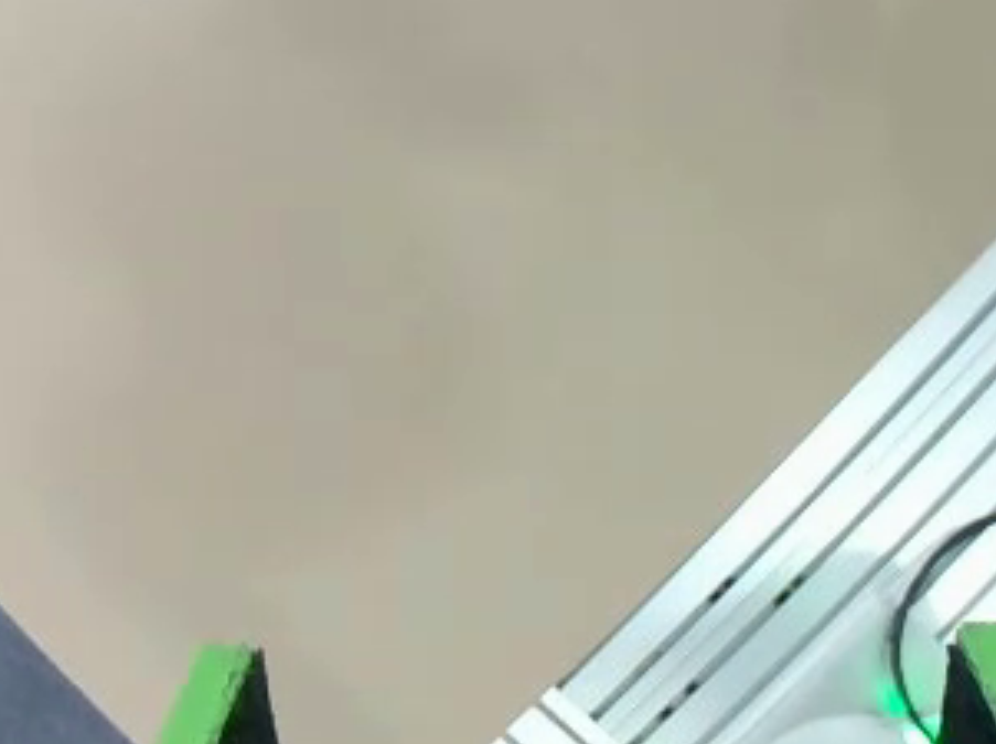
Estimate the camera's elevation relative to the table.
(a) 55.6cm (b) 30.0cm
a
